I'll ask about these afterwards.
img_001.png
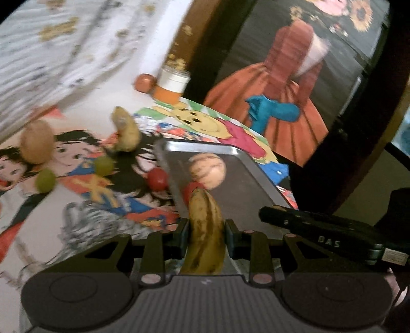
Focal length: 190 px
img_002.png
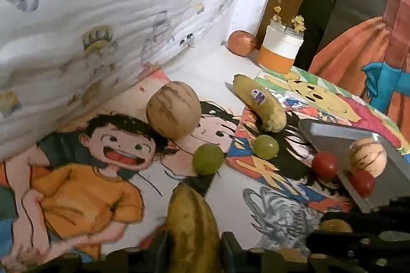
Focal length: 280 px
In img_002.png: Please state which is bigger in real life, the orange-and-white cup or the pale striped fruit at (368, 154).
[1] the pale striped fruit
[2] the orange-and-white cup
2
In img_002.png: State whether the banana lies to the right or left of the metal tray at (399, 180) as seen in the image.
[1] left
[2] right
1
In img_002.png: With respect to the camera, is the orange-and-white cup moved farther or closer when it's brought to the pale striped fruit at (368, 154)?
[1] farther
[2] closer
2
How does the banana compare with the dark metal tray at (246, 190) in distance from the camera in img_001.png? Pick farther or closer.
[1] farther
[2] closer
2
